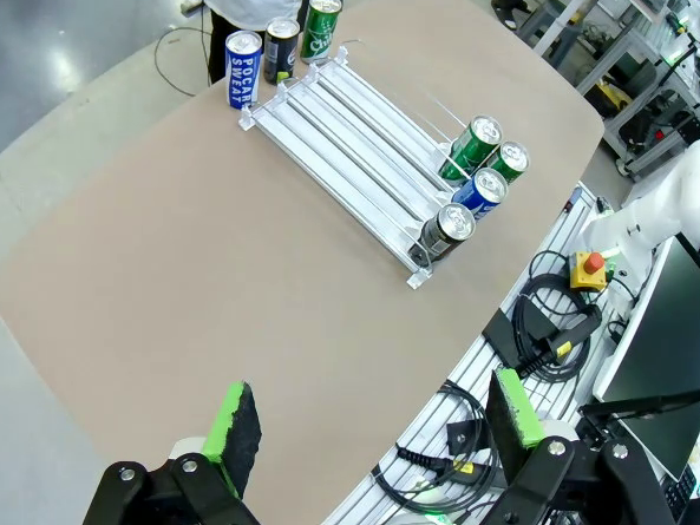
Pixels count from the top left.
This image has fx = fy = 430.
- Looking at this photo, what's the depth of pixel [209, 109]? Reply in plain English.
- In this image, the depth of pixel [209, 109] is roughly 64.3 cm.
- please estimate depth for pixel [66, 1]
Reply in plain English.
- The picture puts pixel [66, 1] at a depth of 168.0 cm.
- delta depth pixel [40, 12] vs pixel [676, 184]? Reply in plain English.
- The front-to-back separation from pixel [676, 184] back to pixel [40, 12] is 94.0 cm.
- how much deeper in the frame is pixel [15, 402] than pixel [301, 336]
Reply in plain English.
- The depth gap between pixel [301, 336] and the farther pixel [15, 402] is 55.1 cm.
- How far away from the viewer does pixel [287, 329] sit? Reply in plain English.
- The distance from the camera to pixel [287, 329] comes out to 56.8 cm.
